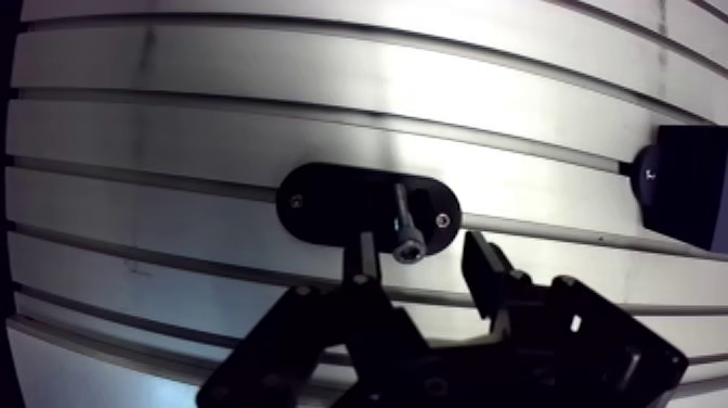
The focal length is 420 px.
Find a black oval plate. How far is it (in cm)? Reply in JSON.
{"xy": [324, 206], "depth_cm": 22.7}
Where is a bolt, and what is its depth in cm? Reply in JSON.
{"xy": [404, 222], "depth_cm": 19.6}
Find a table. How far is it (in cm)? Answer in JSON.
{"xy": [217, 130], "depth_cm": 23.1}
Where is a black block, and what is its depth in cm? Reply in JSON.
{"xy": [693, 201], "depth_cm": 19.0}
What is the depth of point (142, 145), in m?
0.232
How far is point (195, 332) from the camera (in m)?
0.256
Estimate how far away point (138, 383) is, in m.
0.246
